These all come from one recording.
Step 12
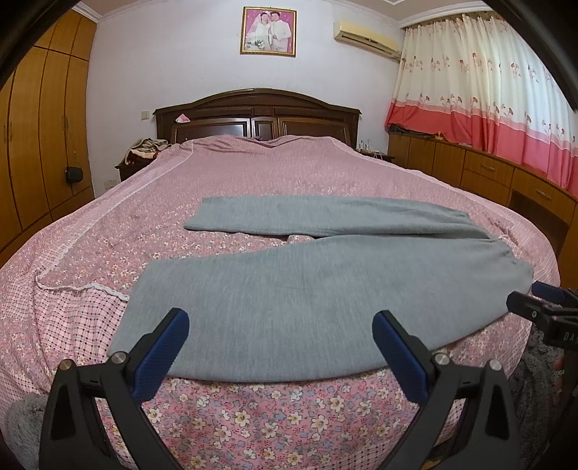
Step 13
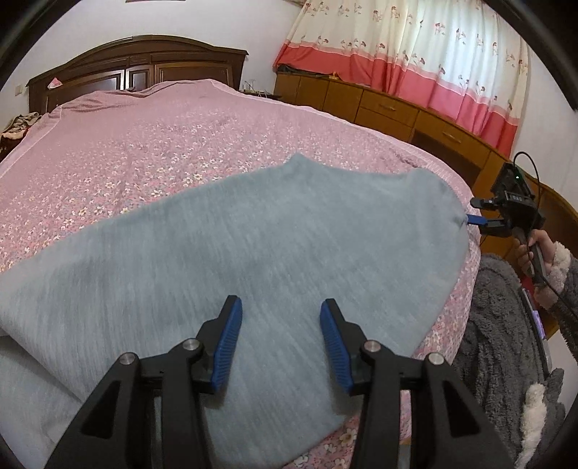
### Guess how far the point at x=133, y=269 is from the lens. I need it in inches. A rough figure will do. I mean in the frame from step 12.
10 inches.

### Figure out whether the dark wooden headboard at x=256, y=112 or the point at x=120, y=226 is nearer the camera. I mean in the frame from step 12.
The point at x=120, y=226.

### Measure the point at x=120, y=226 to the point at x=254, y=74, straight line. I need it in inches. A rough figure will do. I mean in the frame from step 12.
About 87 inches, straight-line.

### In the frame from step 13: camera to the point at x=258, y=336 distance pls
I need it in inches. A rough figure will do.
Looks like 5 inches.

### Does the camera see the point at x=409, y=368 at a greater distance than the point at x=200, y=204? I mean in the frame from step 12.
No.

